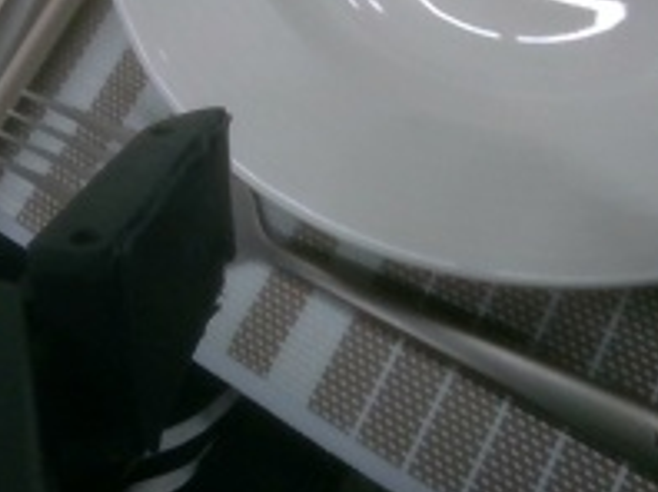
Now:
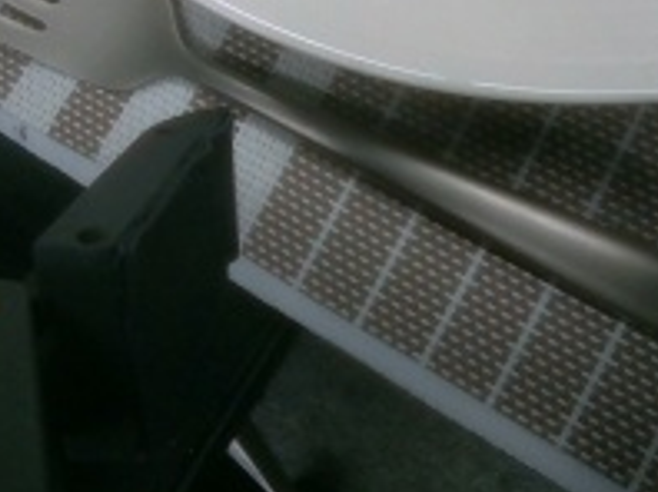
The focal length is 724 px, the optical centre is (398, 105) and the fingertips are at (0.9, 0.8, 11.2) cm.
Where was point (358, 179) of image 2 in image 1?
[403, 343]
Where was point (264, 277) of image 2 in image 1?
[326, 428]
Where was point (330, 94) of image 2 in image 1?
[380, 274]
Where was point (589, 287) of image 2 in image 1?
[592, 430]
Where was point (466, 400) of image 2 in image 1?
out of view
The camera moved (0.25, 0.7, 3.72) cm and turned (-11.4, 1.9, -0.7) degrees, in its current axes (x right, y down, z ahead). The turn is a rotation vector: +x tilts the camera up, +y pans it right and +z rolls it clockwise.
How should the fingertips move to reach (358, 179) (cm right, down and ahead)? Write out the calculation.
Match in image 1: (403, 343)
Lens distortion: small
With the camera's turn undone = (403, 343) rotated by (11.4, -1.9, 0.7) degrees = (377, 191)
Shift in x = 377 - 358 = 19 px
Pixels from centre = 377 - 398 = -21 px
Depth = (focal length × move right - pixels from centre × move ahead) / shift = (724 × 0.25 - (-21) × 3.72) / 19 = (181 - (-78.12)) / 19 = 259.12 / 19 = 13.6 cm
Right of the camera = (x - centre x) × depth / focal length = (358 - 398) × 13.6 / 724 = -0.8 cm
Down from the camera = (y - centre y) × depth / focal length = (179 - 105) × 13.6 / 724 = 1.4 cm
From the fingertips = (right, down, depth) - fingertips = (-0.8, 1.4, 13.6) - (0.9, 0.8, 11.2) = (-1.7, 0.6, 2.4) cm
Is that point where the fingertips would close? no
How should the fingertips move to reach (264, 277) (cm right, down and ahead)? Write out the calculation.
Match in image 1: (326, 428)
Lens distortion: small
With the camera's turn undone = (326, 428) rotated by (11.4, -1.9, 0.7) degrees = (304, 267)
Shift in x = 304 - 264 = 40 px
Pixels from centre = 304 - 398 = -94 px
Depth = (focal length × move right - pixels from centre × move ahead) / shift = (724 × 0.25 - (-94) × 3.72) / 40 = (181 - (-349.68)) / 40 = 530.68 / 40 = 13.3 cm
Right of the camera = (x - centre x) × depth / focal length = (264 - 398) × 13.3 / 724 = -2.5 cm
Down from the camera = (y - centre y) × depth / focal length = (277 - 105) × 13.3 / 724 = 3.2 cm
From the fingertips = (right, down, depth) - fingertips = (-2.5, 3.2, 13.3) - (0.9, 0.8, 11.2) = (-3.4, 2.4, 2.1) cm
Is that point where the fingertips would close? no
